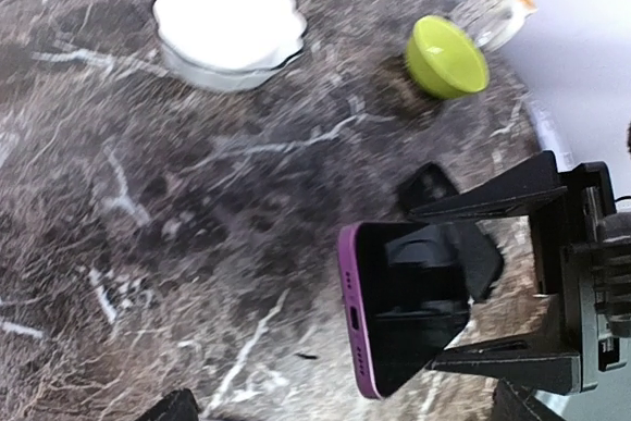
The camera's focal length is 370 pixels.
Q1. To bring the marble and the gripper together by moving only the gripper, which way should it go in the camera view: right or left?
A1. Left

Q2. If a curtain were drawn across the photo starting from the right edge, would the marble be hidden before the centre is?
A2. No

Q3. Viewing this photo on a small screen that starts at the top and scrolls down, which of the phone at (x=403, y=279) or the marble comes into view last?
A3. The phone

